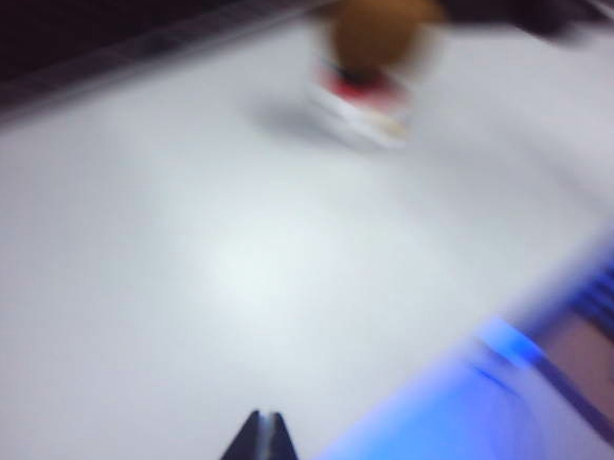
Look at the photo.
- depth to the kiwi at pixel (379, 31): 28.9 centimeters.
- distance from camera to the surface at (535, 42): 47.3 centimeters.
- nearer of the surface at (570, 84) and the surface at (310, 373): The surface at (310, 373).
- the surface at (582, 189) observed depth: 33.6 centimeters.
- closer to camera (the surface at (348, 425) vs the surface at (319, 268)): The surface at (348, 425).
